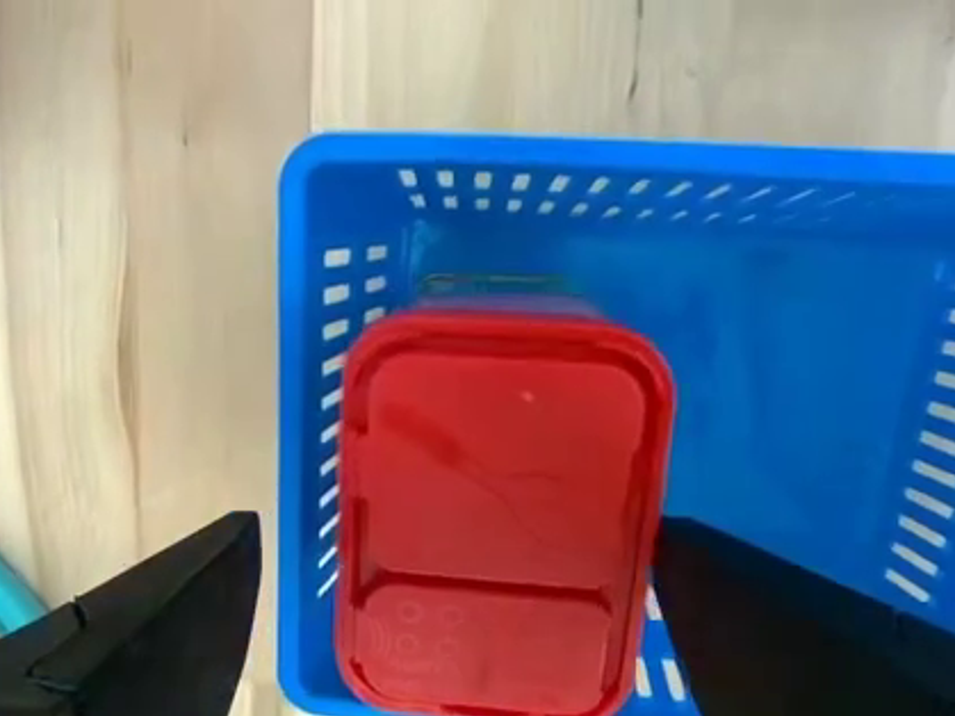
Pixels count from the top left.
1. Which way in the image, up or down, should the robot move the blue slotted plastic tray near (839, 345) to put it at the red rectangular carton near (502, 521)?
down
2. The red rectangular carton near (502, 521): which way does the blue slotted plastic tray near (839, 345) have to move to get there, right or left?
left
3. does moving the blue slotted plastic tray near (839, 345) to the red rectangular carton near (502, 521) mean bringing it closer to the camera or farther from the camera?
closer
